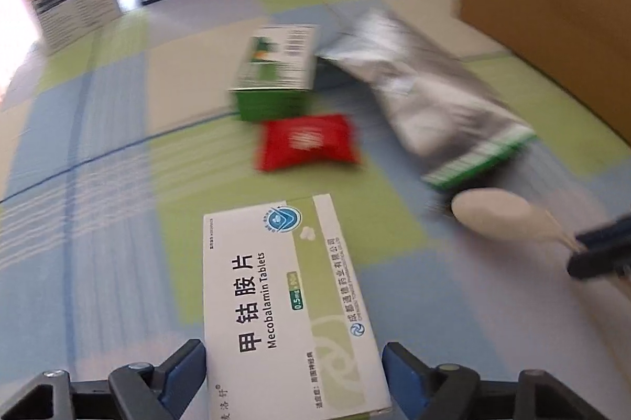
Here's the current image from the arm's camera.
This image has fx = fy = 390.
Q: If crop_x is updated from the silver foil pouch's center x to the red packet at (305, 148)'s center x, does the crop move toward the right or left?
[A] left
[B] right
A: [A] left
Q: To protect a centred gripper from the silver foil pouch, on which side should a bumper pad go, left or right?
[A] left
[B] right
A: [B] right
